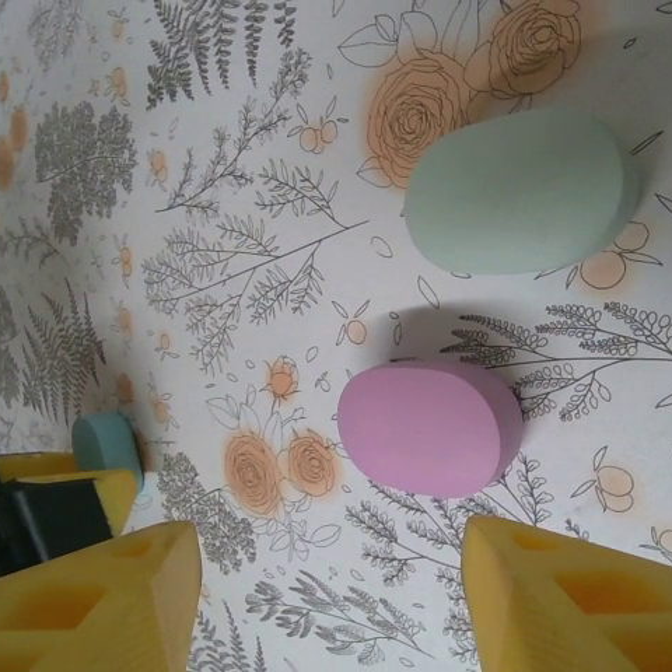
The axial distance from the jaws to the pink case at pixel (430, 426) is 7 centimetres.
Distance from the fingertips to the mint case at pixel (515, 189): 10 centimetres.
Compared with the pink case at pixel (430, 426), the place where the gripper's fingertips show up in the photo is lower.
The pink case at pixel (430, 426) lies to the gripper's right.
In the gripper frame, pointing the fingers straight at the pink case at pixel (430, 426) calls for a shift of 3 centimetres to the right and 2 centimetres down.
